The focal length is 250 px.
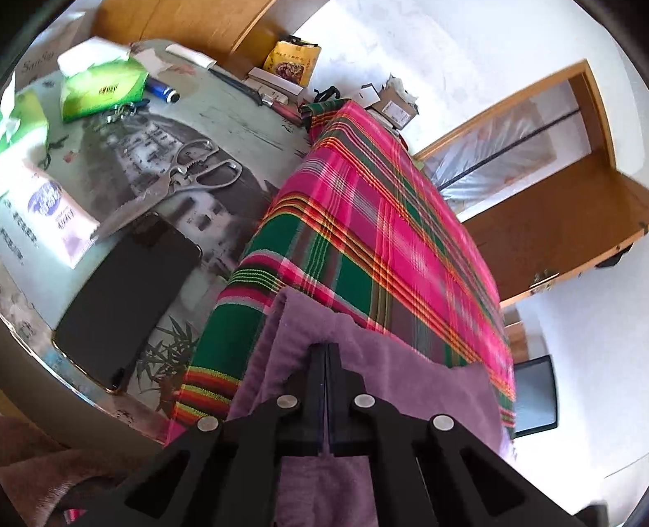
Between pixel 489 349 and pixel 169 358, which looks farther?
pixel 489 349

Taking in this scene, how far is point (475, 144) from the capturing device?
138.1 cm

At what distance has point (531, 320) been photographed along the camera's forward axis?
117.2 cm

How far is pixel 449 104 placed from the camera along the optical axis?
1.021m

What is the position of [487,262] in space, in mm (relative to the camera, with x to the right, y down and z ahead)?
(1013, -25, 1338)

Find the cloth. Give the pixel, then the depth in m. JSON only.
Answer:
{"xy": [380, 225], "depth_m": 0.262}

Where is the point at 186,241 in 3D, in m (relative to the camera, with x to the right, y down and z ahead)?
(-0.139, -0.025, 0.229)

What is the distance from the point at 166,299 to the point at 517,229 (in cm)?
183.2

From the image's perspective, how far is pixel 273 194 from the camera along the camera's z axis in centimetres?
35.3

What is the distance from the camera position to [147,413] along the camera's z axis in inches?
5.59

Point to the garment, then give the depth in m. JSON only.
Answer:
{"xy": [392, 378], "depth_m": 0.151}

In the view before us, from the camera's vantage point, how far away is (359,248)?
215 millimetres

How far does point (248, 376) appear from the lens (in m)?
0.104

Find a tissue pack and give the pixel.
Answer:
(100, 87)

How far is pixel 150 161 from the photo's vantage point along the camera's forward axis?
0.235 m

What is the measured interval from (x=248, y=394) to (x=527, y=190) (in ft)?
7.201

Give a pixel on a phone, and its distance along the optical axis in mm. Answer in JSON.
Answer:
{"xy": [124, 299], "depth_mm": 164}

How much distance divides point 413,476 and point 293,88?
49.44 inches

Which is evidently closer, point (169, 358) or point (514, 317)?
point (169, 358)

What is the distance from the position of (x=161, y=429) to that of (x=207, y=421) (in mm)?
155

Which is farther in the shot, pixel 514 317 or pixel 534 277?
pixel 514 317
